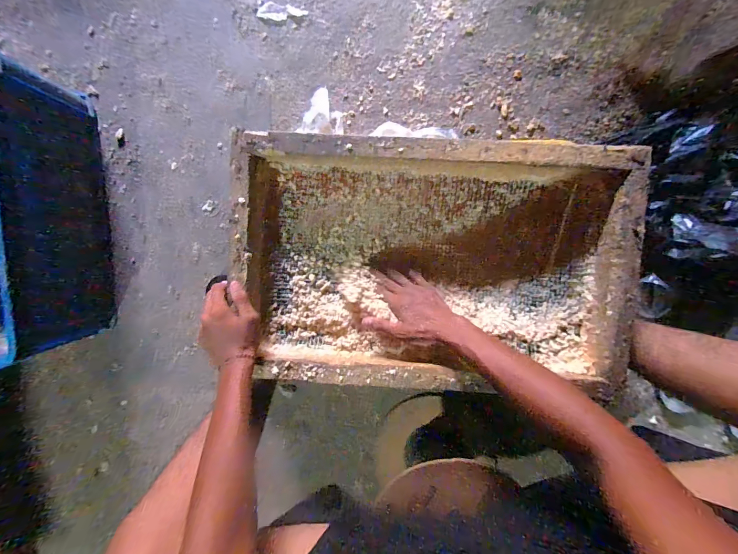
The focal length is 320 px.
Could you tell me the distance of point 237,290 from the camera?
51.0 cm

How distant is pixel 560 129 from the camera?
0.712 m

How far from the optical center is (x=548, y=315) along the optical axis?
551 mm

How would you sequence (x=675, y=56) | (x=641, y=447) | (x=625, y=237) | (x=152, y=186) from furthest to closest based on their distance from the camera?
(x=152, y=186) > (x=675, y=56) > (x=625, y=237) > (x=641, y=447)

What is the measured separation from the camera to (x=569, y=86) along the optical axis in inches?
27.71

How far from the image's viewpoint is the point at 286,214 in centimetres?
56.2

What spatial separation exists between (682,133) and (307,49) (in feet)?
2.572

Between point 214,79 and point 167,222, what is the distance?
359 mm

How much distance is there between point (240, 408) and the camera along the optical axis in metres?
0.416

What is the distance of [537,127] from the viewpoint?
2.365ft

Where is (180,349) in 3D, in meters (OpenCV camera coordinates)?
(-0.494, 0.190, 0.842)

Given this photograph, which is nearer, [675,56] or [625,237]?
[625,237]

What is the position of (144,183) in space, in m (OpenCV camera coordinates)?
(-0.546, -0.228, 0.783)

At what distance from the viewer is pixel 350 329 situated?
0.567 metres

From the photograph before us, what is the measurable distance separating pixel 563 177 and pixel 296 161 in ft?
1.423

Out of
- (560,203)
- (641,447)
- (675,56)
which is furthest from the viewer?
(675,56)

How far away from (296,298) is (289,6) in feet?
2.217

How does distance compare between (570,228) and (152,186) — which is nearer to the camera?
(570,228)

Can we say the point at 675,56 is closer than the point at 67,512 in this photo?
Yes

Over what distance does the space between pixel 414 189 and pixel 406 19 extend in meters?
0.460

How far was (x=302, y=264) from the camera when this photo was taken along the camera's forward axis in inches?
22.64

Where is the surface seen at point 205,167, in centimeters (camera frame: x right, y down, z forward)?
(-39.2, -26.2, 77.2)

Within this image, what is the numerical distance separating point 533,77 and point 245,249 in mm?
715
